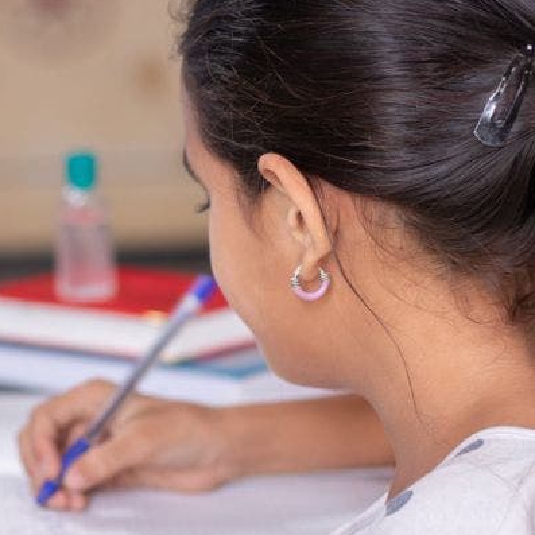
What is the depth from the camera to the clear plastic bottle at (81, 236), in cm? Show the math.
Edges: (77, 149), (87, 304)
Physical size across the line of sight ≈ 11.3 cm
Size in the image = √((87 - 77)² + (304 - 149)²) = 155 px
Focal length ≈ 2810 px
Depth = focal length × physical size / size in the image = 2810 × 11.3 / 155 = 204.9 cm
